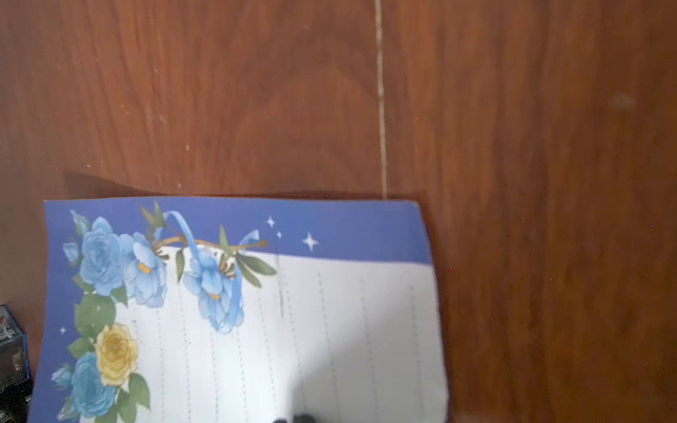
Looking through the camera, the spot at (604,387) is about 6.0cm away.
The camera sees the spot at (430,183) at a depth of 6.6cm.
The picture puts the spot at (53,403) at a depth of 13.2cm.
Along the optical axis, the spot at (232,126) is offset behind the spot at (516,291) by 2.2cm.
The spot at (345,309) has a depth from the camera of 8.0cm.
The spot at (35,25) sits 12.1cm from the camera.
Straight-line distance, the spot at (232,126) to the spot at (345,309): 4.3cm.
